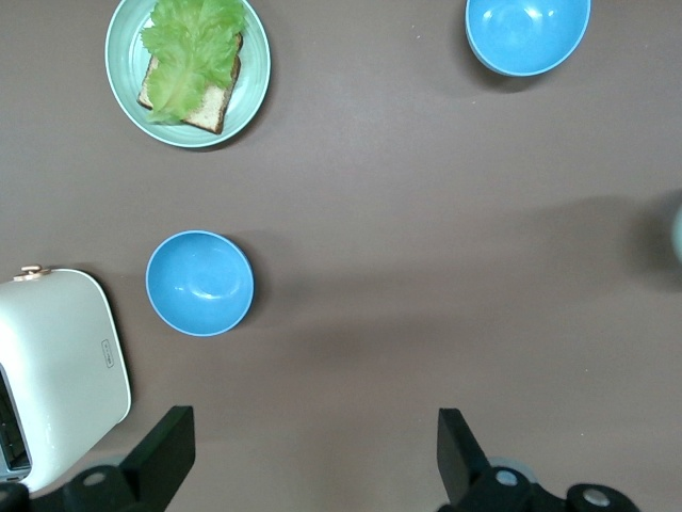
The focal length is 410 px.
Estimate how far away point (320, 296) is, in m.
0.563
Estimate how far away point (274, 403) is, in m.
0.593
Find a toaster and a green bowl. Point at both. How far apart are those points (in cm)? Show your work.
Toaster: pixel (65, 386), depth ≈ 46.4 cm
Green bowl: pixel (126, 58), depth ≈ 50.4 cm
Difference in the image plane ≈ 39.5 cm
Depth difference = 50.4 − 46.4 = 4.0 cm
Distance = √(difference in the image plane² + depth difference²) = √(39.5² + 4.0²) = 39.7 cm
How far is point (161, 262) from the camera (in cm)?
51.5
